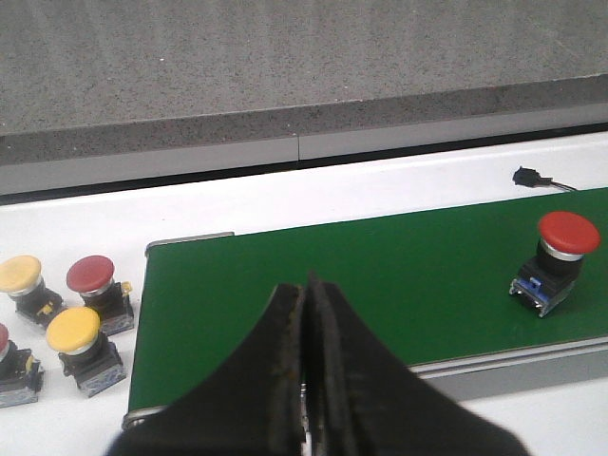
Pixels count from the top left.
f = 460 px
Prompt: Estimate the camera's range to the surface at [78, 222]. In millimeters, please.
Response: 541 millimeters.

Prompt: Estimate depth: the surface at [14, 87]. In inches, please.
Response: 22.8 inches.

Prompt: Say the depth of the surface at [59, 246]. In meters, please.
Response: 0.514 meters.

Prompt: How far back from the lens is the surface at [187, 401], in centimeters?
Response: 6.5 centimeters.

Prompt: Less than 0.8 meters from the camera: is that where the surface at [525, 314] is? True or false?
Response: True.

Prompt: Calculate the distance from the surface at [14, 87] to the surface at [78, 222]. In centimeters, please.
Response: 19.5 centimeters.

